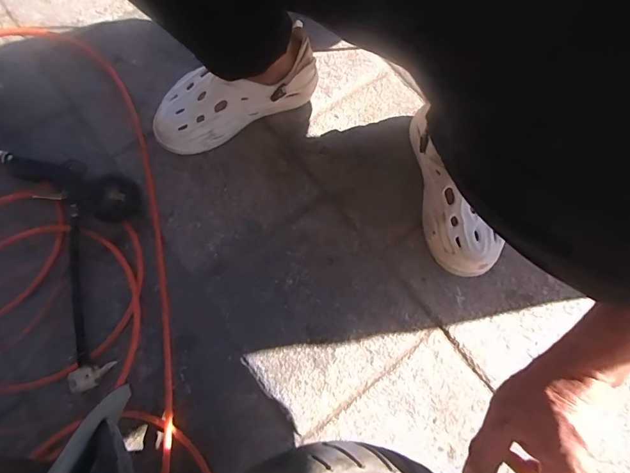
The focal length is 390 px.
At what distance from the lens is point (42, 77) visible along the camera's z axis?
24.01 inches

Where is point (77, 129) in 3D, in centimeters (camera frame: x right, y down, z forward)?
(-38.1, -17.2, 58.5)

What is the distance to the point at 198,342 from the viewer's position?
516 millimetres

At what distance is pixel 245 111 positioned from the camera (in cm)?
58.6

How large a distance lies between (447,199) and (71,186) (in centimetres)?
54.5

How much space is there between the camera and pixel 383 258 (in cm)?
59.8

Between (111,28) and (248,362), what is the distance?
0.63 m

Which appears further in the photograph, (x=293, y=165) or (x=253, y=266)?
(x=293, y=165)

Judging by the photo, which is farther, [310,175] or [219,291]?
[310,175]

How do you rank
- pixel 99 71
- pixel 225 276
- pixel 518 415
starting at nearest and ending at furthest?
pixel 518 415
pixel 225 276
pixel 99 71

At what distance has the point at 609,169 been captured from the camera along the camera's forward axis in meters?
0.31

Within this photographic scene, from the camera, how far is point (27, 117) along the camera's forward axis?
58.0 cm

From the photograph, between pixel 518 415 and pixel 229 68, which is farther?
pixel 229 68

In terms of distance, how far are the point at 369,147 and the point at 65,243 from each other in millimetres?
499

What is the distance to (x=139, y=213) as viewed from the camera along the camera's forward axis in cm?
54.6

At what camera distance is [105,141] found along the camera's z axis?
59.4cm

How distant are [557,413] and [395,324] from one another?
0.812 ft

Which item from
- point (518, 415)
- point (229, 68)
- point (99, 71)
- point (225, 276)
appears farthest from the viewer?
point (99, 71)

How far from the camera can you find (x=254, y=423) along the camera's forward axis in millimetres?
500

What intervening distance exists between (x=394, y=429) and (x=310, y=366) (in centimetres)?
13.3

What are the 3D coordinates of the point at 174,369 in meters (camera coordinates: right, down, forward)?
(-0.188, 0.177, 0.499)

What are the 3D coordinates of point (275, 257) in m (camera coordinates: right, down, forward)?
(-0.060, 0.032, 0.575)
